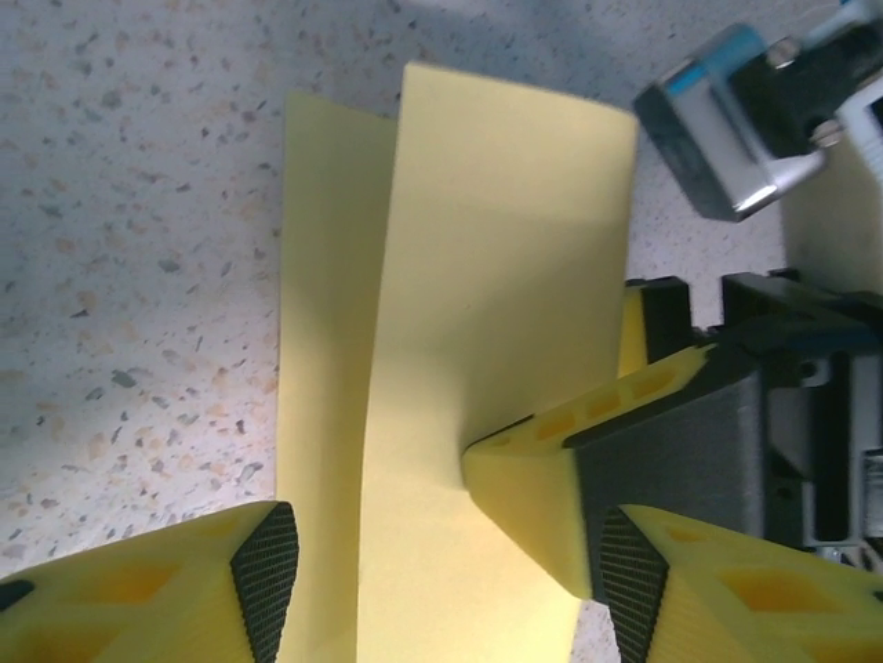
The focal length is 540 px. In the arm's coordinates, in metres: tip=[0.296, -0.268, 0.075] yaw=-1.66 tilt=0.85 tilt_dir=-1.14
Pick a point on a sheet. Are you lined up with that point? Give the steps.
Sheet: at (469, 275)
Going straight down, the gripper lands at: (275, 445)
Gap right in the picture ≈ 0.031 m
Gap up in the picture ≈ 0.044 m
Picture right, in the arm's axes = (cos(yaw), sin(yaw)) = (cos(-1.66), sin(-1.66)) = (-0.089, -0.996)
Picture up, in the arm's axes = (-sin(yaw), cos(yaw)) = (0.996, -0.089)
Move = gap right · picture right + gap up · picture up = 0.031 · (-0.089, -0.996) + 0.044 · (0.996, -0.089) = (0.041, -0.035) m
Target = tip + move = (0.296, -0.268) + (0.041, -0.035) = (0.337, -0.303) m
Length of the move = √(0.041² + (-0.035)²) = 0.054 m
Lined up (within 0.02 m)? 0.054 ≥ 0.02, so no
